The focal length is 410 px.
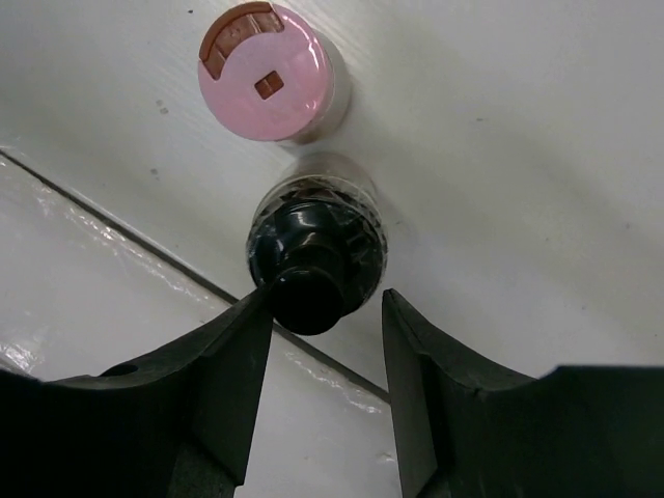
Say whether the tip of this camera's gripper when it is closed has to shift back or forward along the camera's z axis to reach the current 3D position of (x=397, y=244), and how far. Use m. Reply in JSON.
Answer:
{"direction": "forward", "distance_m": 0.122}

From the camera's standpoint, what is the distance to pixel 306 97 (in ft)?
0.478

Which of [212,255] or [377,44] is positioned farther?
[212,255]

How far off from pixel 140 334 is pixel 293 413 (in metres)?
0.127

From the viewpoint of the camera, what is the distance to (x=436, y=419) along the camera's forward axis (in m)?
0.063

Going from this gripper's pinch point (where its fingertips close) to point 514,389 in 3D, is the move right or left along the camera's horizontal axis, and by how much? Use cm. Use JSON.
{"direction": "right", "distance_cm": 2.3}

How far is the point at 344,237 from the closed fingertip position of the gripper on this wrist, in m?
0.024

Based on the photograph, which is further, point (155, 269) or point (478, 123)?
point (155, 269)

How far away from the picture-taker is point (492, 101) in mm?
242

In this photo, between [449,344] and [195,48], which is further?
[195,48]

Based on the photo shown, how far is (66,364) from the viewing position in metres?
0.301

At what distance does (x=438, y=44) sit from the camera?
0.233 meters

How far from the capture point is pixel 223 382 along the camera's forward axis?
90 mm

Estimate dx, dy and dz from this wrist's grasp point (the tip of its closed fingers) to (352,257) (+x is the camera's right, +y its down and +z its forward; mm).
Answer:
(10, -15, 6)

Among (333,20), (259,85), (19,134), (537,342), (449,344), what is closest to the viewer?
(449,344)

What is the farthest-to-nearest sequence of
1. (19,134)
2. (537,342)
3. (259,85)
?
1. (537,342)
2. (19,134)
3. (259,85)

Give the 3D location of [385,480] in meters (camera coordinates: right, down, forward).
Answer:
(0.036, 0.191, 0.329)

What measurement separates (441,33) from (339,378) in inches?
9.38

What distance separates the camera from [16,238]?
27.1cm

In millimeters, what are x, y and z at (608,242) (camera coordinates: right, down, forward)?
(178, -2, 268)

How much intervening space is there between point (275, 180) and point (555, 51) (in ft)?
0.597

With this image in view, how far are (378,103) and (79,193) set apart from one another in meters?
0.202

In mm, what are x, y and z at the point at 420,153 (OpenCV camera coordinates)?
(49, -58, 252)

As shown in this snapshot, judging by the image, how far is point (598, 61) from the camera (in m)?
0.234

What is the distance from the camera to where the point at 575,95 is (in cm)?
24.0

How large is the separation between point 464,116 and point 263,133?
5.71 inches
